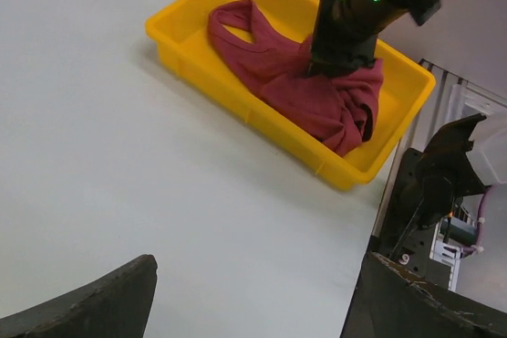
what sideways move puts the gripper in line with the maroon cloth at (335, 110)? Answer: right 10.2 cm
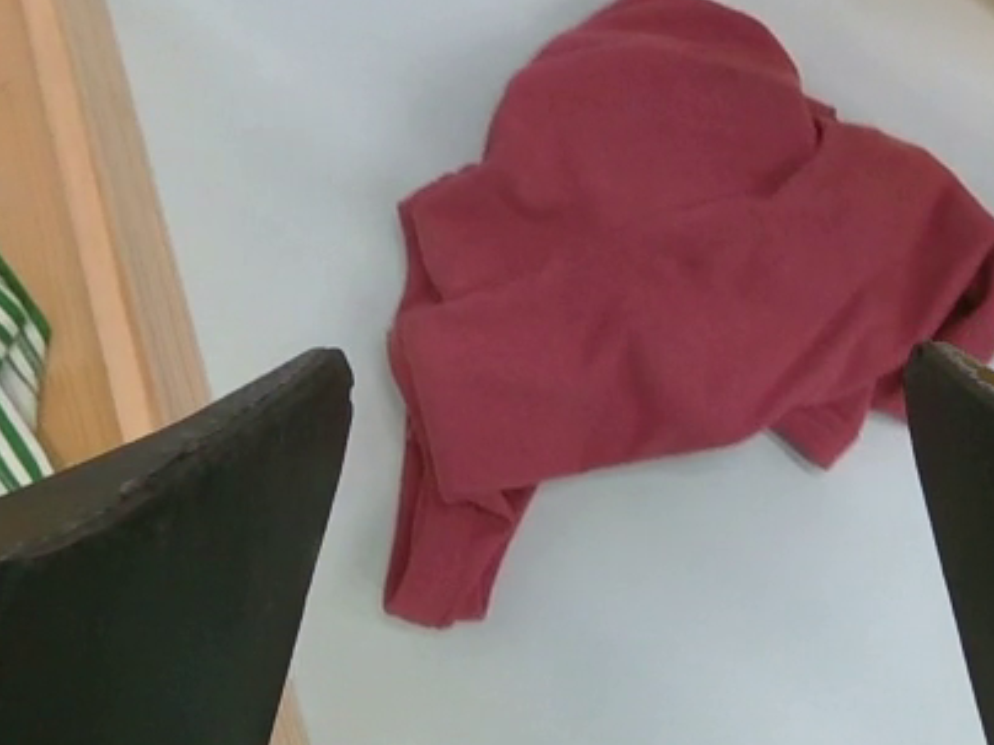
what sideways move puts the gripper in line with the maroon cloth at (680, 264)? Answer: right 1.9 cm
